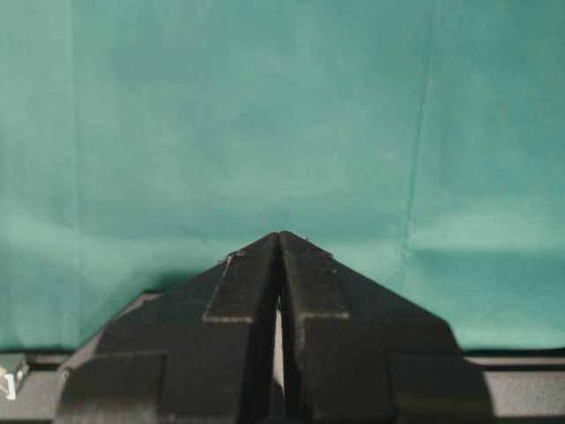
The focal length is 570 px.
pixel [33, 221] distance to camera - 0.38 m
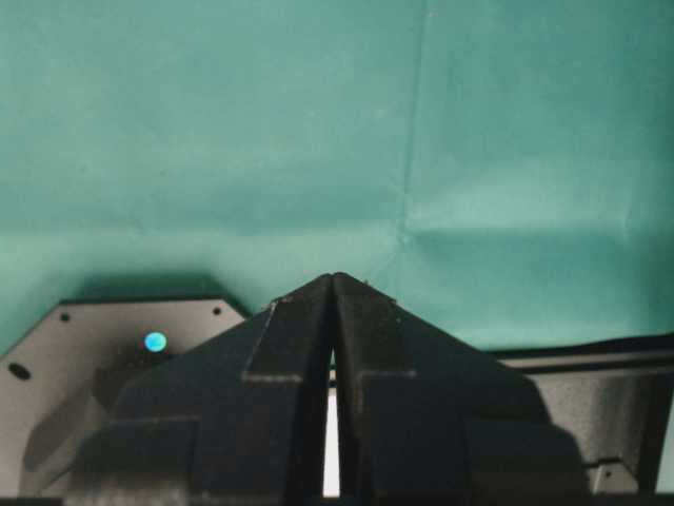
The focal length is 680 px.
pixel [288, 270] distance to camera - 0.37 m
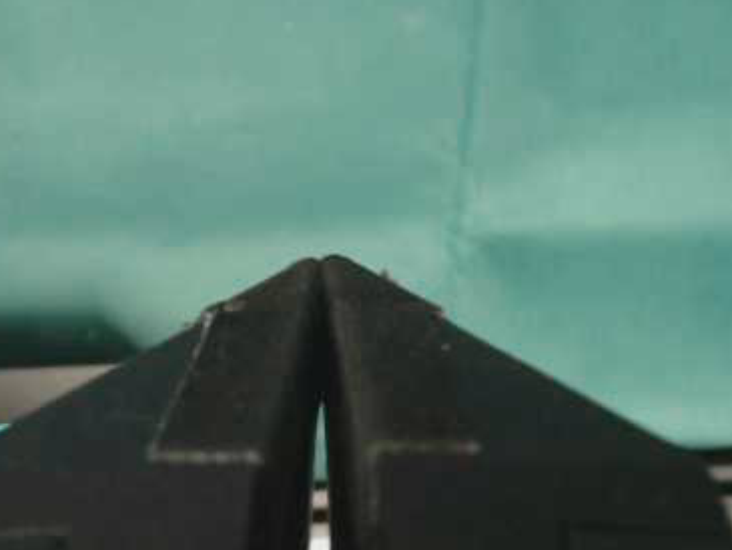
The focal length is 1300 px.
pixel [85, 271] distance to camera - 0.37 m
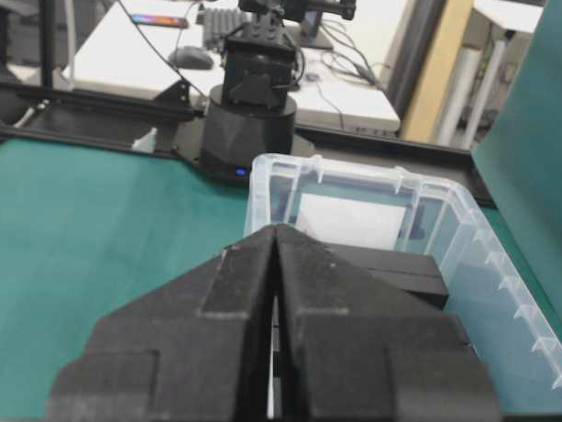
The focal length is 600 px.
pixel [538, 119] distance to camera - 0.57 m
